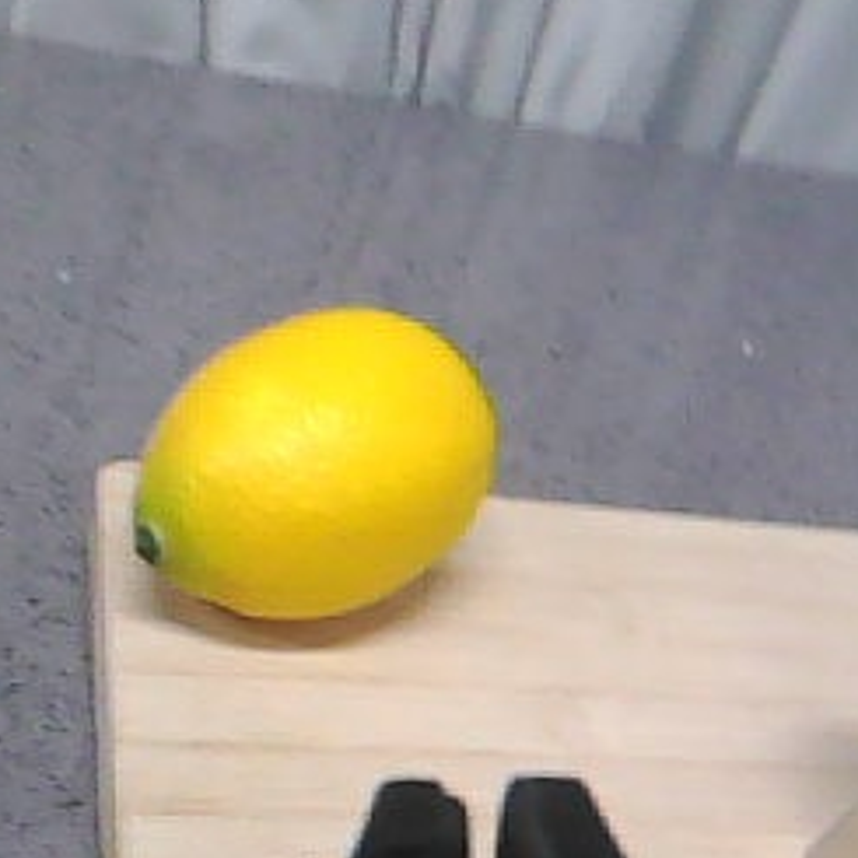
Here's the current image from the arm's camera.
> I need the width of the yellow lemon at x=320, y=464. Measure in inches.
Around 3.0 inches, I'd say.
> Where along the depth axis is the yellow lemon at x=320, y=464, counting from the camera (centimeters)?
35.8 centimeters from the camera.
